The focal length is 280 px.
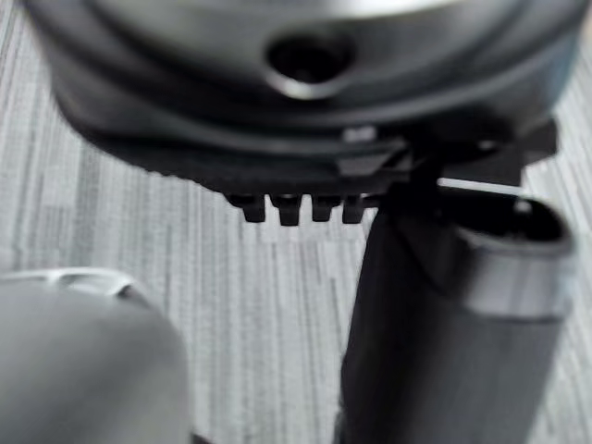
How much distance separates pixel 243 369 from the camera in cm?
50.4

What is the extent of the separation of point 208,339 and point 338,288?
0.27 meters

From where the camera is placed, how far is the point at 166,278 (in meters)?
0.48

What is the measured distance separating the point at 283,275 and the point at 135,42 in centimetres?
52.9

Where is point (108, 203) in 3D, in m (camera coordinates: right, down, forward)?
(-0.338, -0.061, 0.466)

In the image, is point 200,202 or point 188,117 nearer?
point 188,117

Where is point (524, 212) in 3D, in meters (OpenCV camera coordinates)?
(0.034, -0.004, 0.044)

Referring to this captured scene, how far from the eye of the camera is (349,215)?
11.7cm

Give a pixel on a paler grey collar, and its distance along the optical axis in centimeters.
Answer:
[518, 277], 4.0 centimeters

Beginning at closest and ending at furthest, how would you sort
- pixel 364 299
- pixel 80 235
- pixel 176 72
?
pixel 176 72
pixel 364 299
pixel 80 235

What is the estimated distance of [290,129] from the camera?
4.5 cm

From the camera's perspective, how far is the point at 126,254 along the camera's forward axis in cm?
46.4

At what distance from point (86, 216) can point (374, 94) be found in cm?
55.4

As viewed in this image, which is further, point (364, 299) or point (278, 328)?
point (278, 328)

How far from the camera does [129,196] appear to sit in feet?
1.57

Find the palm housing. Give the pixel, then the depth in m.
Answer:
[185,120], 0.042 m

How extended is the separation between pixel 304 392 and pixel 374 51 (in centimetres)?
59.4

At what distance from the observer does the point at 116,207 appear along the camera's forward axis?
0.47 metres

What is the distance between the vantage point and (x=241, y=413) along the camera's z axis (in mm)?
494
